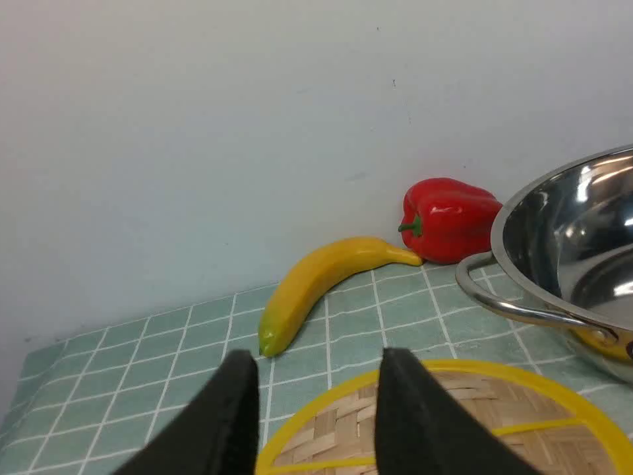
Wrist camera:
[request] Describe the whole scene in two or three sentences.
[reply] A table covered with a grey-green cloth with a white grid pattern stands against a plain pale wall. On it are a yellow banana, a red bell pepper, a shiny metal container with a handle, and a round woven item with a yellow rim. Two dark gripper fingers reach in from the bottom edge of the view.
[request] Range to pixel (275, 63) (mm)? Digits only.
[reply] 497
[request] How far does the point near (531, 406) lie from the point of view of this shot (mm)? Digits only.
[reply] 340
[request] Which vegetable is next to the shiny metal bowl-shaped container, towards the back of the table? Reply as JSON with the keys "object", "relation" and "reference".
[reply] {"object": "red bell pepper", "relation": "next to", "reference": "shiny metal container"}
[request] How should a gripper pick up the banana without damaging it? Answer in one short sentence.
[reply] Grasp it gently around the middle with light pressure so it doesn't bruise.
